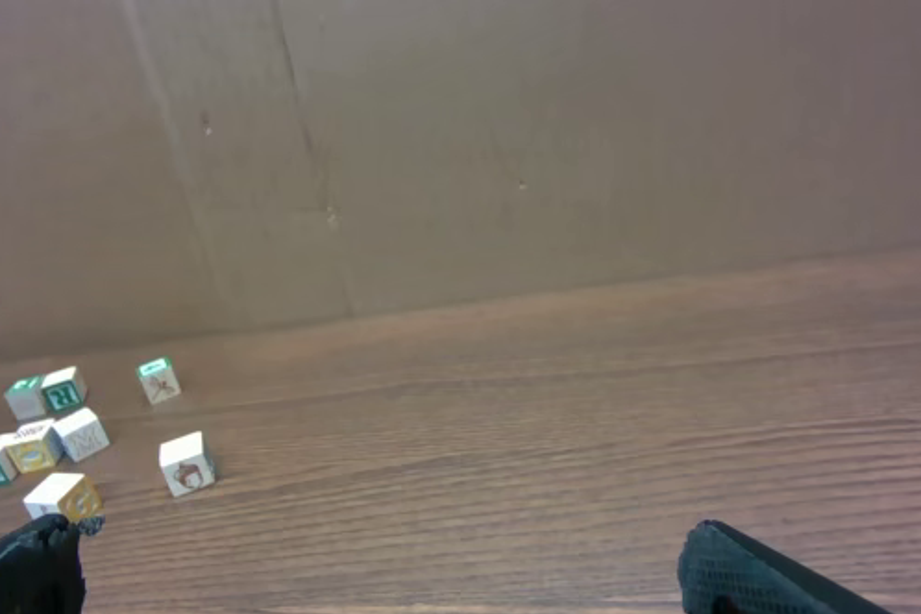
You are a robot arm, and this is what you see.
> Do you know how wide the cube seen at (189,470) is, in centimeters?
3.3 cm
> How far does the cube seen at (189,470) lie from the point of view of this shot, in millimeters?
421 mm
